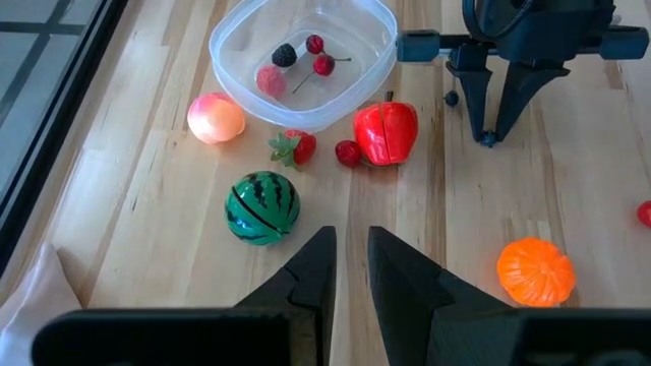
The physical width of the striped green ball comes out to 5.6 centimetres.
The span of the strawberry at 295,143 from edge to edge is 3.9 centimetres.
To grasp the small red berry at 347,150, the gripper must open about 2.4 centimetres.
